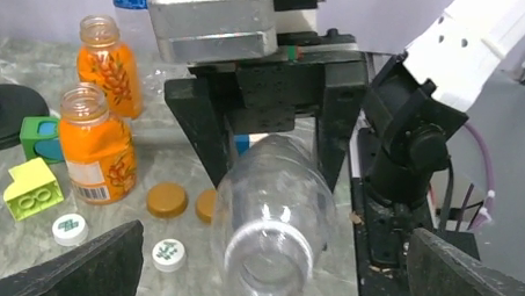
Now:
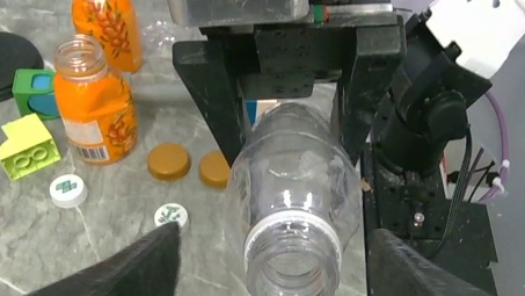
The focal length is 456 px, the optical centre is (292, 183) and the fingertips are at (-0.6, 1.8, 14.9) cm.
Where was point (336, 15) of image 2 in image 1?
[308, 54]
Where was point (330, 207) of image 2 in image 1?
[305, 220]
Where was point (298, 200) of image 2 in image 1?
[275, 213]
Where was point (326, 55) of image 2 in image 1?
[301, 89]
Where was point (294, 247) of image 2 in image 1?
[268, 250]
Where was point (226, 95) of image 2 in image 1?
[212, 126]
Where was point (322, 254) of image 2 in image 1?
[294, 259]
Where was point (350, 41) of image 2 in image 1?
[320, 76]
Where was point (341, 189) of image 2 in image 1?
[315, 205]
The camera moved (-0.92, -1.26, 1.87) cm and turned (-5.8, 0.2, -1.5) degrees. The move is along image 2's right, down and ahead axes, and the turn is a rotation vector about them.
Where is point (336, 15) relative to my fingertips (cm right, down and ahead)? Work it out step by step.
Match in image 1: (308, 54)
Lens distortion: small
With the camera's turn undone = (308, 54) rotated by (5.8, -0.2, 1.5) degrees = (311, 3)
Parallax in x = 311 - 336 = -25 px
Pixels from centre = 311 - 292 = 19 px
Depth = (focal length * move right - pixels from centre * move ahead) / parallax = (456 * (-0.92) - 19 * 1.87) / (-25) = (-419.52 - 35.53) / (-25) = -455.05 / (-25) = 18.2 cm
Right of the camera = (x - centre x) * depth / focal length = (336 - 292) * 18.2 / 456 = 1.8 cm
Down from the camera = (y - centre y) * depth / focal length = (15 - 183) * 18.2 / 456 = -6.7 cm
Offset = (right, down, depth) - fingertips = (1.8, -6.7, 18.2) - (-0.6, 1.8, 14.9) = (2.4, -8.5, 3.3) cm
Would closing now pinch that exact spot? no
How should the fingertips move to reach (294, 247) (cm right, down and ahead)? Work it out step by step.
Match in image 1: (268, 250)
Lens distortion: small
With the camera's turn undone = (268, 250) rotated by (5.8, -0.2, 1.5) degrees = (266, 203)
Parallax in y = 203 - 247 = -44 px
Pixels from centre = 203 - 183 = 20 px
Depth = (focal length * move down - pixels from centre * move ahead) / parallax = (456 * (-1.26) - 20 * 1.87) / (-44) = (-574.56 - 37.4) / (-44) = -611.96 / (-44) = 13.9 cm
Right of the camera = (x - centre x) * depth / focal length = (294 - 292) * 13.9 / 456 = 0.1 cm
Down from the camera = (y - centre y) * depth / focal length = (247 - 183) * 13.9 / 456 = 2.0 cm
Offset = (right, down, depth) - fingertips = (0.1, 2.0, 13.9) - (-0.6, 1.8, 14.9) = (0.7, 0.2, -1.0) cm
Would closing now pinch that exact spot? yes
